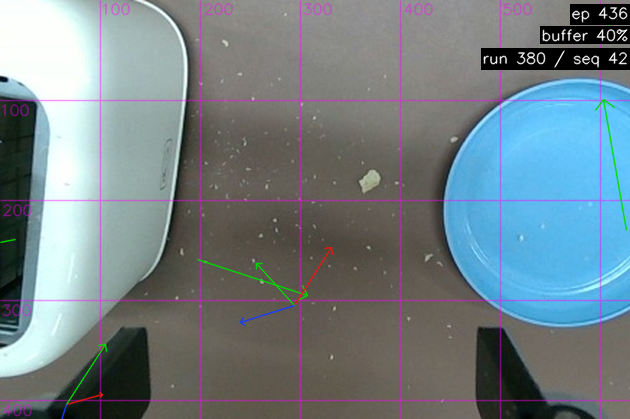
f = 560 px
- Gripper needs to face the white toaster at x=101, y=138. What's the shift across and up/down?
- Correction is 122 millimeters to the left and 45 millimeters up.
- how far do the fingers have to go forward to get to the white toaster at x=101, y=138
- I'd say 137 millimeters.
